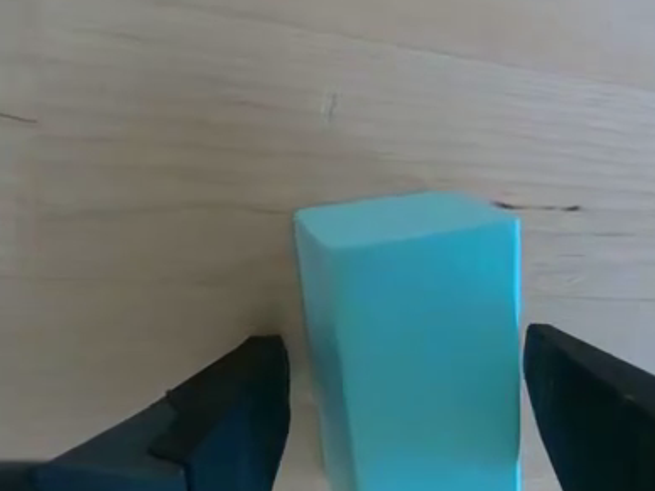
The Euclidean distance from the gripper fingertips to the mint block @ x=412, y=353 is 2.6 cm.
